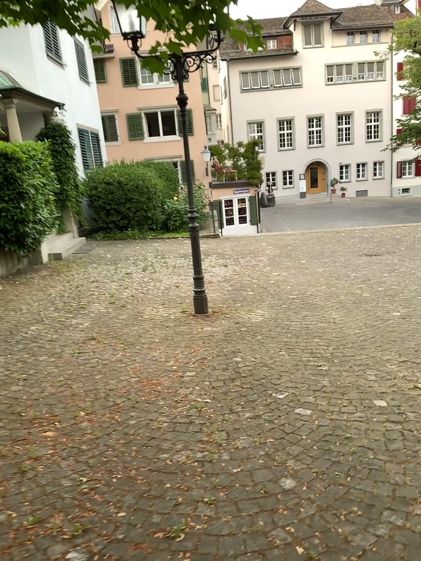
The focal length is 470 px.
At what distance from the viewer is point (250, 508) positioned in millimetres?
2219

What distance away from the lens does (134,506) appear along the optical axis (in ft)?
7.53

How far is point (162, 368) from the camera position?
409 cm

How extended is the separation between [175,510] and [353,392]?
1675mm

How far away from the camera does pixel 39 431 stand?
122 inches

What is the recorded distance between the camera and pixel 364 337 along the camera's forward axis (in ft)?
15.0

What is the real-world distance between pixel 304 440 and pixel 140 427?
3.49ft

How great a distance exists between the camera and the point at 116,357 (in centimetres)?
442

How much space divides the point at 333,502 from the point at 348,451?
0.45 m

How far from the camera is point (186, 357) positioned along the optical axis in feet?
14.2

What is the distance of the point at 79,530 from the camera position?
216cm

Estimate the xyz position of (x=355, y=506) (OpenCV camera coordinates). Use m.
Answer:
(0.67, 1.06, 2.19)

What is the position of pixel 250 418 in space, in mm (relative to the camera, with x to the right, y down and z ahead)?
(255, 924, 3090)

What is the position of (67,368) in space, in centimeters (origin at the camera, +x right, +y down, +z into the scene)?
(-129, 81, 422)

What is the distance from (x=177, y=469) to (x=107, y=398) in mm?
1140

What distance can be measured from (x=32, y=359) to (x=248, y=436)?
2545 millimetres

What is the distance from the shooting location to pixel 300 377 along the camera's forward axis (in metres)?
3.72
